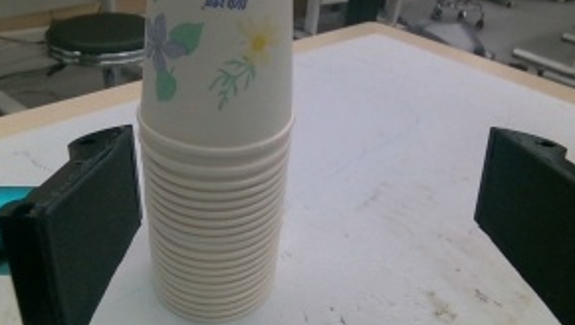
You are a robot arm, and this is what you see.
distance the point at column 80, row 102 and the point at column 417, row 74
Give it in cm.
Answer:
~40.6 centimetres
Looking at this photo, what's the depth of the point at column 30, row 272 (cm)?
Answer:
~6.6 centimetres
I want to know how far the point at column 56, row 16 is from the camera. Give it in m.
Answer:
~2.092 metres
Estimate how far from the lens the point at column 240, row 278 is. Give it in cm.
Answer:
~22.1 centimetres
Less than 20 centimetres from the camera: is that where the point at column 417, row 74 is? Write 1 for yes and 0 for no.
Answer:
0
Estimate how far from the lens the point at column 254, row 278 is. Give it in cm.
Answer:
~22.9 centimetres
